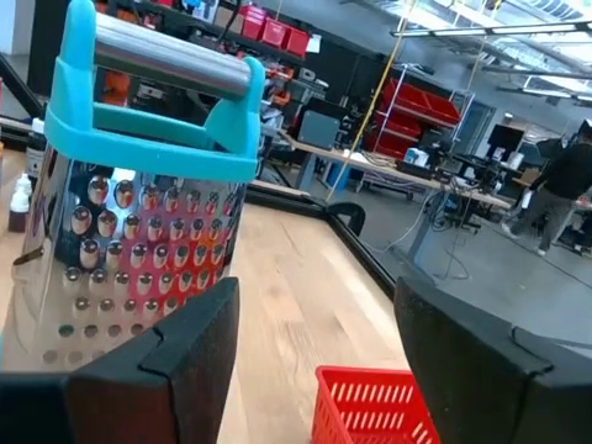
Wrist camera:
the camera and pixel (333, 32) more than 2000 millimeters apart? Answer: Yes
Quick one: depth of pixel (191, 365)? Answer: Approx. 65 millimeters
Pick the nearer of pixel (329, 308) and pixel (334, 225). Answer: Pixel (329, 308)
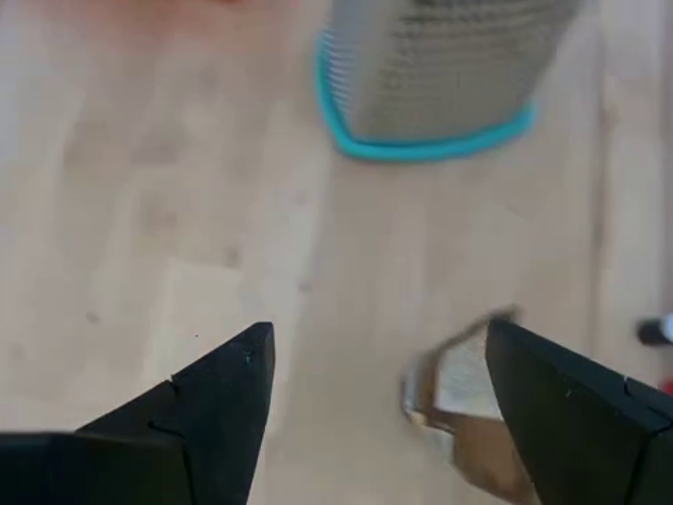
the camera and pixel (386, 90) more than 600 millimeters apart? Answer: No
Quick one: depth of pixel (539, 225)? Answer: Approx. 311 millimeters
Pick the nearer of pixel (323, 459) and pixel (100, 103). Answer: Pixel (323, 459)
